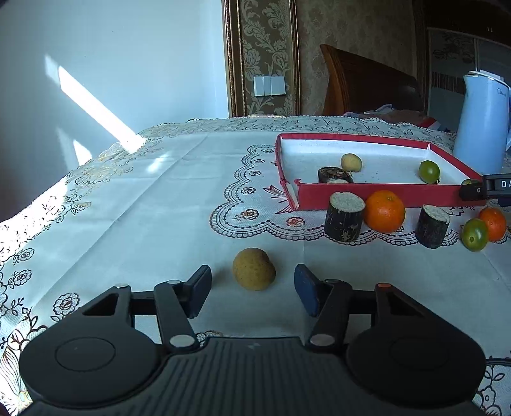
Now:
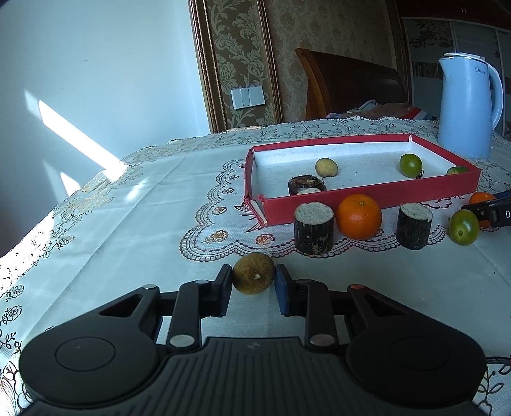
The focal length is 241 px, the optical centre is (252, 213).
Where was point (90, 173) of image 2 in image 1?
[105, 144]
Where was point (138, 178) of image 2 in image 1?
[158, 152]
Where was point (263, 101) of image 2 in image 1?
[283, 92]
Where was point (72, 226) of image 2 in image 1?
[88, 193]
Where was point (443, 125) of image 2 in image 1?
[459, 139]
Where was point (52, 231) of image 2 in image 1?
[65, 196]
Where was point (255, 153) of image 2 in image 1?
[282, 140]
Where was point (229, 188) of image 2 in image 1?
[256, 170]
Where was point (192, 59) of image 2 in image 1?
[219, 41]
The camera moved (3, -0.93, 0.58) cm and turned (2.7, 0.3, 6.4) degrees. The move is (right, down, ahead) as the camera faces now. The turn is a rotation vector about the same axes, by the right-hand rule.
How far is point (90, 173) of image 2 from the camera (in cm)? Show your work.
Same point in image 1: (105, 144)
Lens distortion: too large to triangulate
Depth by eye ≈ 73.8 cm
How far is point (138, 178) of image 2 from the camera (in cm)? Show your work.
Same point in image 1: (158, 152)
Lens distortion: too large to triangulate
Depth by eye ≈ 44.5 cm
